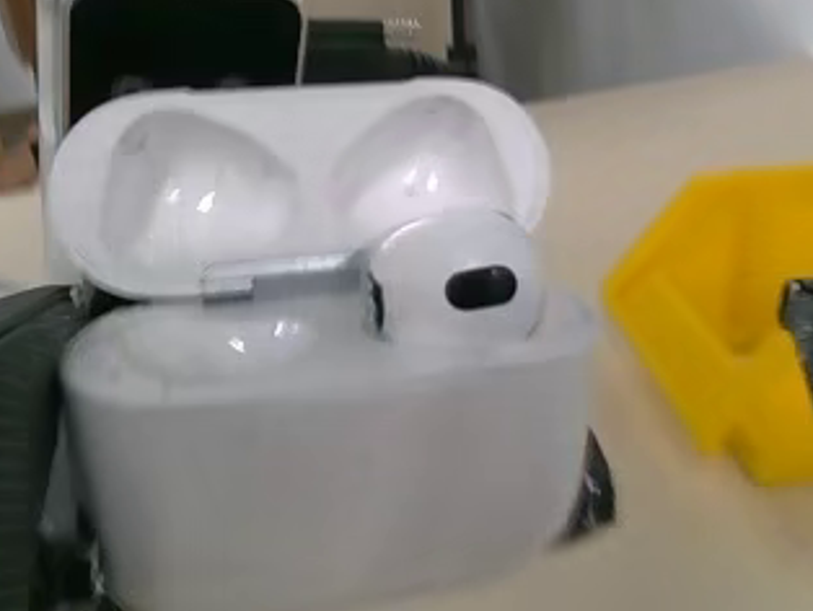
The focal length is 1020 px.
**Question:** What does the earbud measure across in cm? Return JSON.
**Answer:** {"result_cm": 1.6}

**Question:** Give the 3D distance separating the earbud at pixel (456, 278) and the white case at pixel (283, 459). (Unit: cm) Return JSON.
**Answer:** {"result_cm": 2.3}

